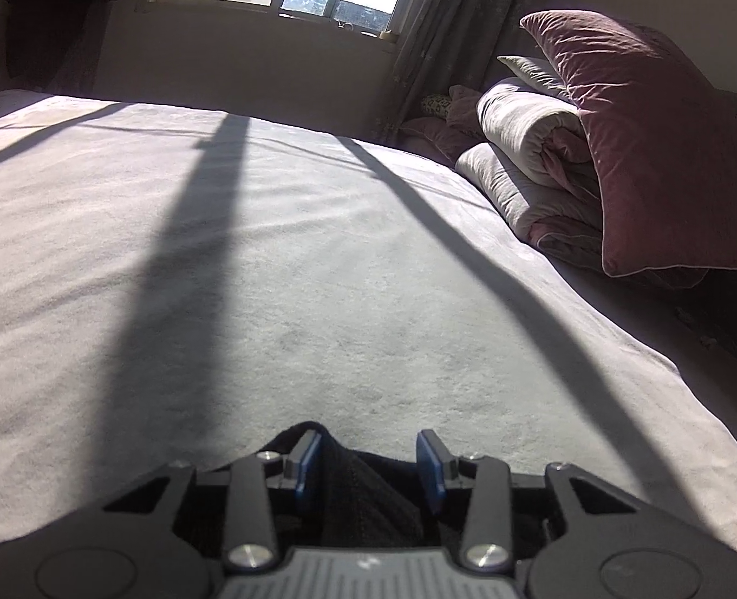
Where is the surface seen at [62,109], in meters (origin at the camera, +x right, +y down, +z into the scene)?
(-0.750, -0.500, 0.707)

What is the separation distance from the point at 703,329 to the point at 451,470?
2.563 feet

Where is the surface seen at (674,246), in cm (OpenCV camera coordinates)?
(44.1, -9.1, 46.2)

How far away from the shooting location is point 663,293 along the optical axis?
2.151ft

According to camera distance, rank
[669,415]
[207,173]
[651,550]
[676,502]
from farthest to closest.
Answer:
[207,173], [669,415], [676,502], [651,550]

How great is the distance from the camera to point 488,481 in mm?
84

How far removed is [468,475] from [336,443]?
7.4cm

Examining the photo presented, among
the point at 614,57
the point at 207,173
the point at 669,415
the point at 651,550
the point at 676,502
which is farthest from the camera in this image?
the point at 614,57

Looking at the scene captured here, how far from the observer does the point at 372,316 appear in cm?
27.2

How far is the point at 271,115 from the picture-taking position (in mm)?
1945

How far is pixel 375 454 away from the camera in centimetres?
16.0

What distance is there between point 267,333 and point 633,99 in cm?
63.5

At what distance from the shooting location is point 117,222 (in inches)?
11.07

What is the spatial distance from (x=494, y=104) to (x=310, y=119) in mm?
1388

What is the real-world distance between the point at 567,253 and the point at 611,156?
0.625ft

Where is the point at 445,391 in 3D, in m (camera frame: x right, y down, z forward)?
(0.044, 0.052, 0.225)

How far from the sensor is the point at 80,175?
35.0 cm

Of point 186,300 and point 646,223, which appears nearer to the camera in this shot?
point 186,300

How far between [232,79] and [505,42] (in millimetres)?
1438

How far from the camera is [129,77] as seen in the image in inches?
65.18

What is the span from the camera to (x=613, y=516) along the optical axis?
0.06m

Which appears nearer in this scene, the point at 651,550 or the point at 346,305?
the point at 651,550
